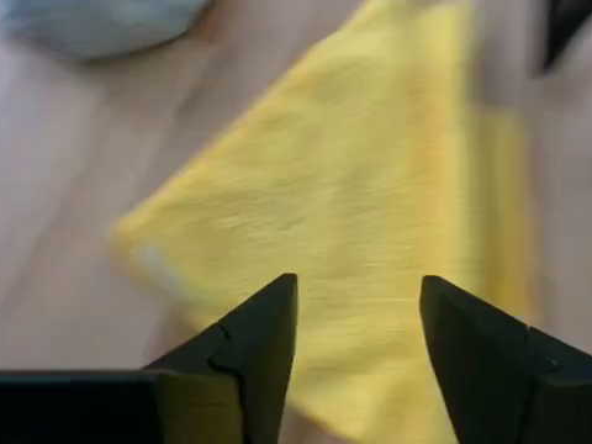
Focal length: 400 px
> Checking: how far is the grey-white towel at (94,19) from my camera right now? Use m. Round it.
0.22 m
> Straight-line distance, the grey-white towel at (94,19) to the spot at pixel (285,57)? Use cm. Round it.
11 cm
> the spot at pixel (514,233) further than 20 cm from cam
yes
